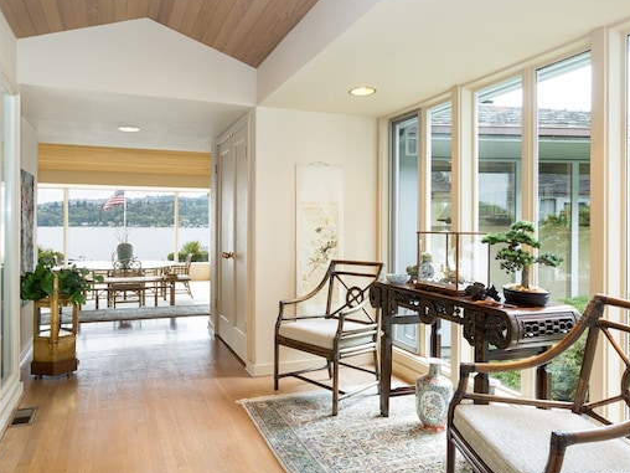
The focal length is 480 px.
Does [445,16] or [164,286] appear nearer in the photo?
[445,16]

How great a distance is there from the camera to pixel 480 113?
10.8 ft

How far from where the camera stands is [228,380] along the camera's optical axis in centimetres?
367

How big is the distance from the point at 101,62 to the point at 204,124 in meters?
1.24

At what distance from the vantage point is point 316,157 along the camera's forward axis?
4.03m

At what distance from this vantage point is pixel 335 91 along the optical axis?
3381mm

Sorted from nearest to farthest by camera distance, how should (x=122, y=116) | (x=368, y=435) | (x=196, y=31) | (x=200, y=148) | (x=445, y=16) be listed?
1. (x=445, y=16)
2. (x=368, y=435)
3. (x=196, y=31)
4. (x=122, y=116)
5. (x=200, y=148)

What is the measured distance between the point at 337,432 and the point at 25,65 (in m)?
3.13

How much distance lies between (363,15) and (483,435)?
176 centimetres

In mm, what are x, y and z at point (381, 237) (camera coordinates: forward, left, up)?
(4218, -576, -11)

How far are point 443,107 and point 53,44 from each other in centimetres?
281

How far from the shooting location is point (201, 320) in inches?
239

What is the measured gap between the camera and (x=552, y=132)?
2.75 meters

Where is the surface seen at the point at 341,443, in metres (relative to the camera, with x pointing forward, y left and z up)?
(2.61, -0.14, -1.13)

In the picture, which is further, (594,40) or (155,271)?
(155,271)

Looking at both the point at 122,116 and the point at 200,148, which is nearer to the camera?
the point at 122,116

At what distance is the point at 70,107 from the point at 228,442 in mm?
2897

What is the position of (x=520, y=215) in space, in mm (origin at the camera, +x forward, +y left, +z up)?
(2937, -1225, 126)

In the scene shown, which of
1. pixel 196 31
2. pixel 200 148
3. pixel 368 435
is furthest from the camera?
pixel 200 148

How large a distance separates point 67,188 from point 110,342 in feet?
19.7

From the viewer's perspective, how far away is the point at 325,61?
2770 mm

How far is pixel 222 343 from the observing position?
4829 mm

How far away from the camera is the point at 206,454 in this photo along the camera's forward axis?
245 cm
